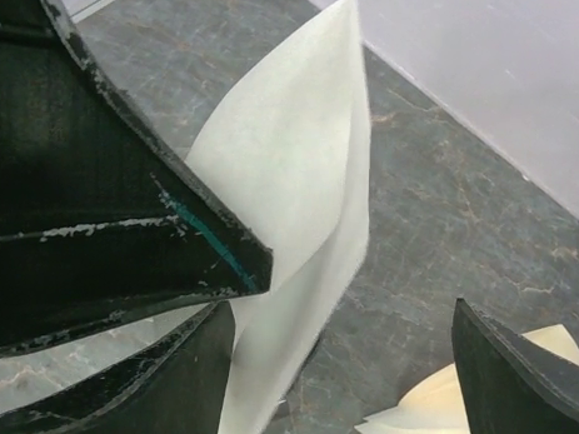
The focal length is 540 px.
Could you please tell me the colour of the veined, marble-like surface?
Dark grey
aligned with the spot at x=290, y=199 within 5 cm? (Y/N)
Y
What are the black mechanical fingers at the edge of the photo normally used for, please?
Grasping and holding objects
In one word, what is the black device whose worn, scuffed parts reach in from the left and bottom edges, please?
Gripper
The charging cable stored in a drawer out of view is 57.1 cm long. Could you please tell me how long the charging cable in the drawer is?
57.1 cm
